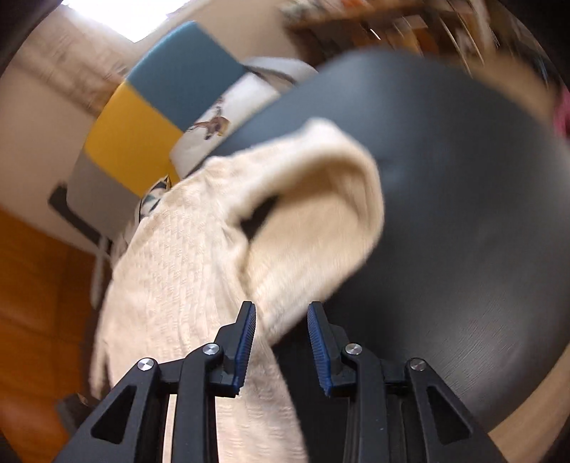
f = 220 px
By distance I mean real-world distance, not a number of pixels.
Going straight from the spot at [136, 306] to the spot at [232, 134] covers 36.7 cm.
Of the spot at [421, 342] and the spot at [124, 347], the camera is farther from the spot at [124, 347].
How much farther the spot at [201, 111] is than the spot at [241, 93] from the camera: 12.3 cm.
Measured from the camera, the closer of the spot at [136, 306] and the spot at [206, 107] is the spot at [136, 306].
